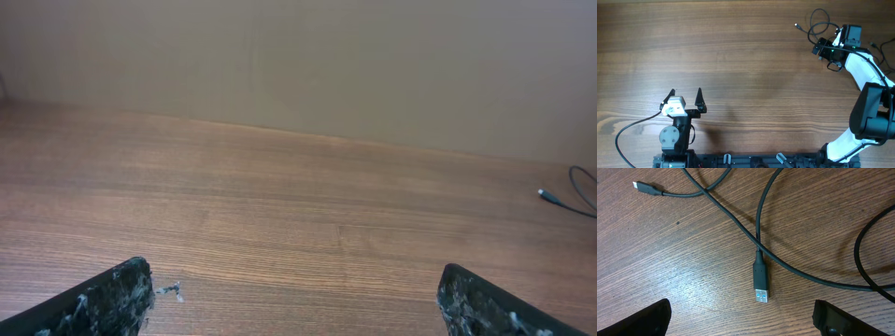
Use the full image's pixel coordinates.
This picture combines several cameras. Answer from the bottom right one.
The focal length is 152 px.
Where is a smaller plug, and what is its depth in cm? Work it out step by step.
Position in the image: (640, 186)
Opposite edges: (633, 184), (662, 192)
Size in the image = sqrt((662 - 633)^2 + (192 - 184)^2) = 30 px
Actual size: about 3.9 cm
Distance from the camera = focal length * actual size / size in the image = 152 * 3.9 / 30 = 19.8 cm
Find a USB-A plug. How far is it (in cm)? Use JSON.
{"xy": [760, 293], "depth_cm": 14.4}
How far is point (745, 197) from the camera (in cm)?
16.1
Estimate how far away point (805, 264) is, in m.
0.14
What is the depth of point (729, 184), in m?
0.17
